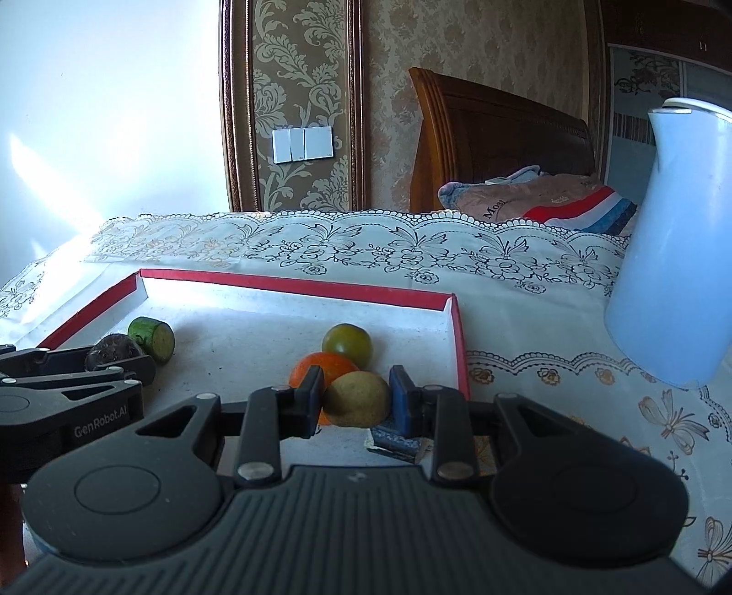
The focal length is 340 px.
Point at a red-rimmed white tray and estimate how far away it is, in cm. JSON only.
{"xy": [242, 331], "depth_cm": 27.0}
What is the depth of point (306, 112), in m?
0.808
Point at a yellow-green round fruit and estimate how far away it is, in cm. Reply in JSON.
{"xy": [357, 399], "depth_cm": 11.9}
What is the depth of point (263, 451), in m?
0.063
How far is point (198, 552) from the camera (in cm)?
3.4
